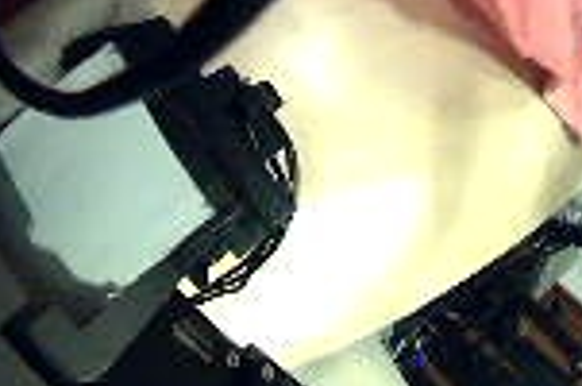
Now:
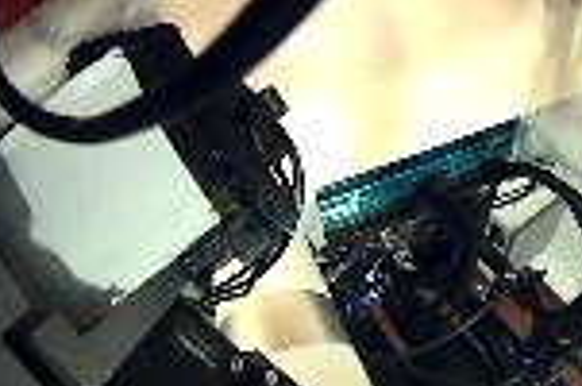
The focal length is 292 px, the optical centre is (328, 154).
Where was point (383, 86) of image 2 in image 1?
[479, 221]
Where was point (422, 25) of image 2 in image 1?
[521, 153]
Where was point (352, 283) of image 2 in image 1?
[413, 350]
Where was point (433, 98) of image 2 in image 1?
[517, 213]
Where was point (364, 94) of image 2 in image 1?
[461, 233]
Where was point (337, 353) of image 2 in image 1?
out of view
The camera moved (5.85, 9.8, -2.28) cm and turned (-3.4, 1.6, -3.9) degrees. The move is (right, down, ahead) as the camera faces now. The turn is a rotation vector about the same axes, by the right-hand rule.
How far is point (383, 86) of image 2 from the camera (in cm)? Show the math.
In image 1: (479, 221)
Lens distortion: too large to triangulate
Depth by eye ≈ 22.6 cm
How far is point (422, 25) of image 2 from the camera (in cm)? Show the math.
In image 1: (521, 153)
Lens distortion: too large to triangulate
Depth by eye ≈ 21.0 cm
